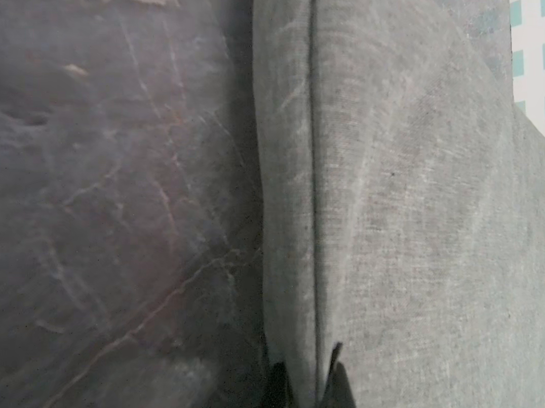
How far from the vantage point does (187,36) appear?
8.6cm

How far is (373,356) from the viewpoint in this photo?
0.107 metres

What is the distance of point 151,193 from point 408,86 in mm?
88

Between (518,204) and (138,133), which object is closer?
(138,133)

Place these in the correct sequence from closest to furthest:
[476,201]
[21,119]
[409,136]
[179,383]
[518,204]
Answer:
[21,119] → [179,383] → [409,136] → [476,201] → [518,204]

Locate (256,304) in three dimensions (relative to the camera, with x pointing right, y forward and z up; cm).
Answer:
(-0.4, 10.1, -2.7)

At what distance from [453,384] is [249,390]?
9.1cm

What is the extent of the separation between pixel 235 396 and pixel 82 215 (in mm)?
60

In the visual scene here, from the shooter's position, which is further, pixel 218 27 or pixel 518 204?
pixel 518 204

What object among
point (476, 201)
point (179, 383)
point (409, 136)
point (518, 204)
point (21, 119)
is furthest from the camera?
point (518, 204)

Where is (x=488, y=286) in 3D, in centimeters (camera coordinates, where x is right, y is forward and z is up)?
(11.2, 16.8, -4.0)

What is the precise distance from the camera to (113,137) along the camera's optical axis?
75mm

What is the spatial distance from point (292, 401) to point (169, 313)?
3.5 cm

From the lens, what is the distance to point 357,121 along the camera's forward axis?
9.3 cm

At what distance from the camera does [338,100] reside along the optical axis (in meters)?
0.089

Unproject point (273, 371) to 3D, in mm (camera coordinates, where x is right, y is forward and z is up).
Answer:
(1, 88, -40)

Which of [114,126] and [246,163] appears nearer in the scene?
[114,126]

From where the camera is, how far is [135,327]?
78mm

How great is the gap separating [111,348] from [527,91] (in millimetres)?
504

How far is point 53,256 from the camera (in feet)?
0.224

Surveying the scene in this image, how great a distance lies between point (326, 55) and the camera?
0.086 metres

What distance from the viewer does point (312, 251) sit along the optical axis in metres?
0.085

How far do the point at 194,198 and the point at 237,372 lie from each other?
0.154 feet
